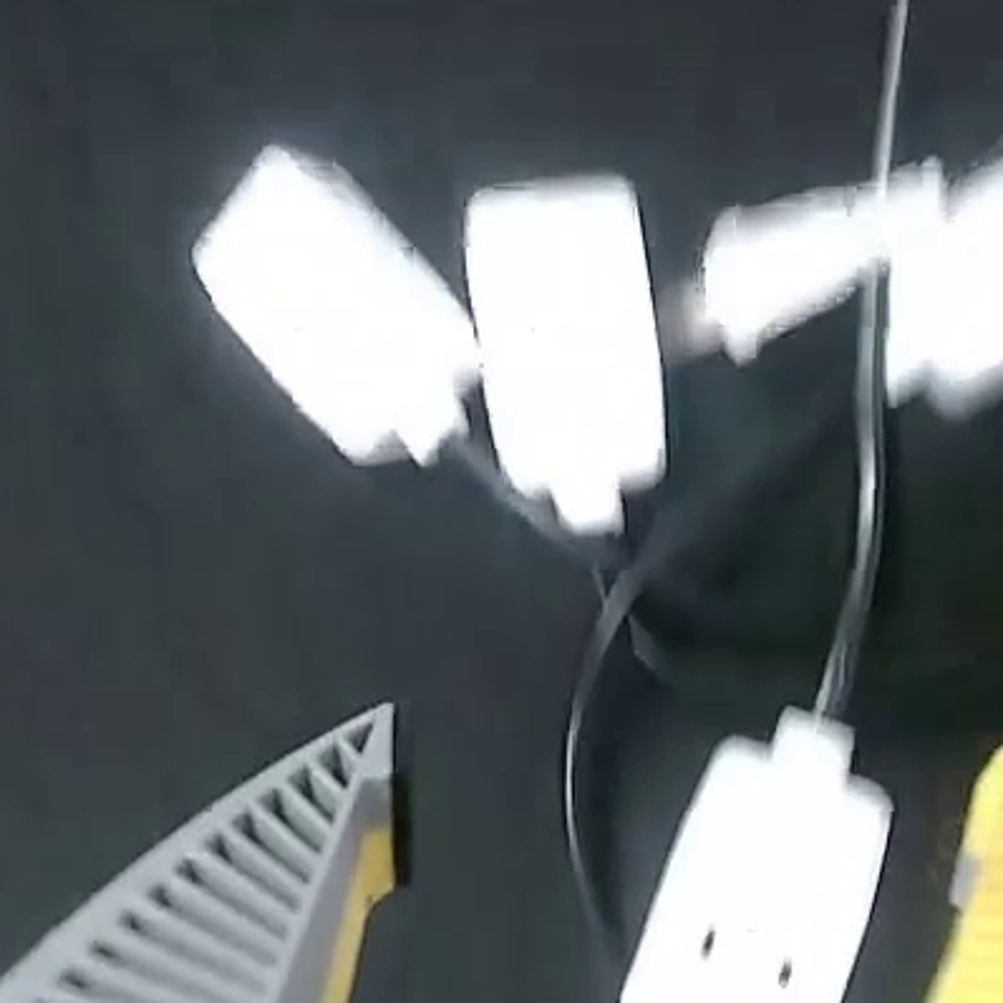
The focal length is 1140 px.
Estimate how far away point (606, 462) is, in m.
0.19
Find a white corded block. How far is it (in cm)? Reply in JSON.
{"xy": [764, 895], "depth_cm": 17.2}
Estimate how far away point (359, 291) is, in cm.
20.0
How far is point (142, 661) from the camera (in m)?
0.21
